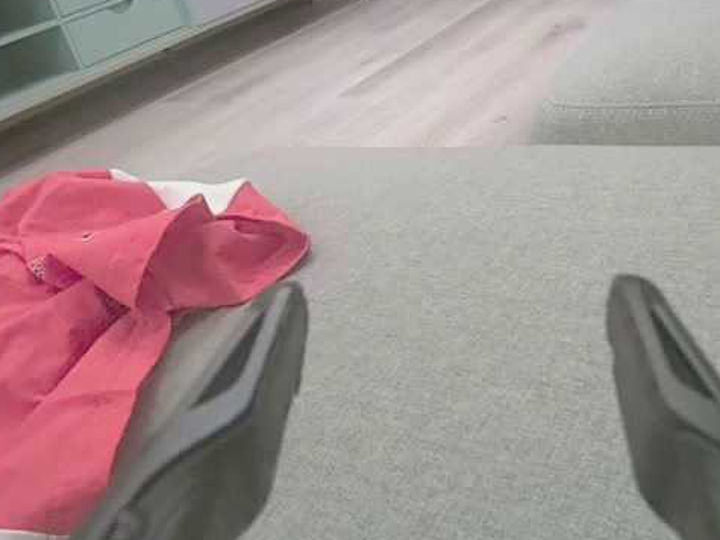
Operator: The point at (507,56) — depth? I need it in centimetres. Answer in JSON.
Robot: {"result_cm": 194.7}
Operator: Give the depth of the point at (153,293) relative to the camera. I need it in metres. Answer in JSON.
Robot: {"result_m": 0.348}
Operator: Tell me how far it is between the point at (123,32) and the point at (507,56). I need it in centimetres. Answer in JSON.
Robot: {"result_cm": 120.4}
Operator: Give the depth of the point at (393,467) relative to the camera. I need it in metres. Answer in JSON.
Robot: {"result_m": 0.245}
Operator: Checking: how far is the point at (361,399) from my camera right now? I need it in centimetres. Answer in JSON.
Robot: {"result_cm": 27.9}
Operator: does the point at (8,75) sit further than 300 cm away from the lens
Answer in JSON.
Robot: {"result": false}
